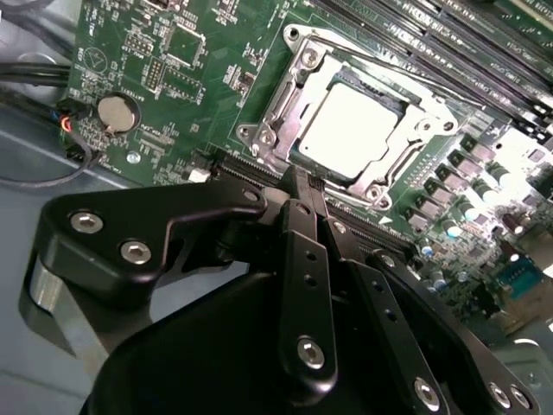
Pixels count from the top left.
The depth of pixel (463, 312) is 25.1 cm.
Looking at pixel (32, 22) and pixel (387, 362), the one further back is pixel (32, 22).
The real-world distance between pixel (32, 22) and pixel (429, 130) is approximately 21.9 cm.
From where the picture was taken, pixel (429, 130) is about 17.6 cm away.
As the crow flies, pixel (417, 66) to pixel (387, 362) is 14.6 cm.
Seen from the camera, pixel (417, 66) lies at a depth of 16.5 cm.
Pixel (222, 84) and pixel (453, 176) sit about 13.6 cm from each other.
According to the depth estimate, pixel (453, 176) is 18.9 cm from the camera.
